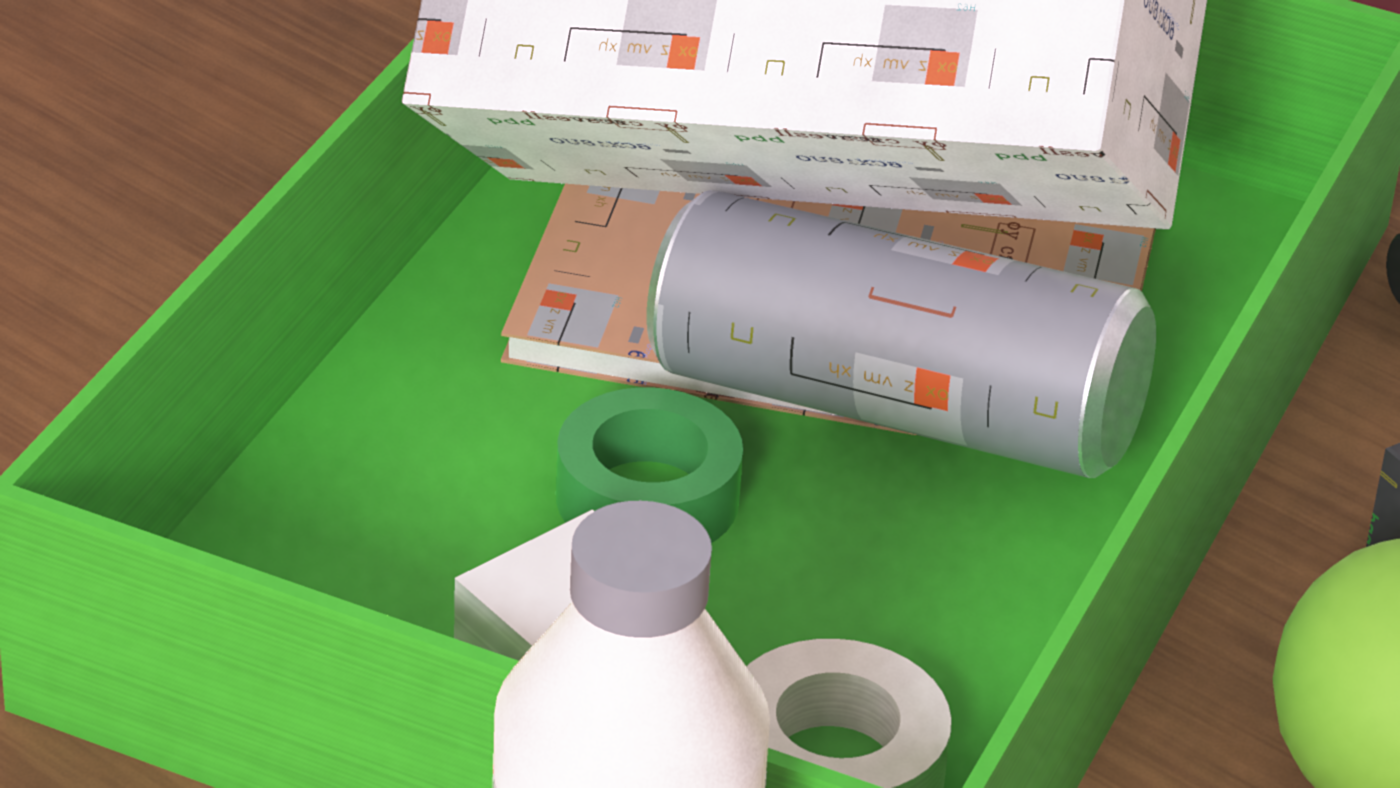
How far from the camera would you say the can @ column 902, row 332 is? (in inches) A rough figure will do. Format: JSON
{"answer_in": 43}

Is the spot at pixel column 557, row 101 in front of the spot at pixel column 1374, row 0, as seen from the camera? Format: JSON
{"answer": true}

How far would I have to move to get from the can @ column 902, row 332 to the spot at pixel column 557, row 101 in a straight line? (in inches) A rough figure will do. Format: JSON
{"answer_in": 4}

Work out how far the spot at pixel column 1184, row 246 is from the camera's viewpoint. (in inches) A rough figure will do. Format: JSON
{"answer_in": 49}

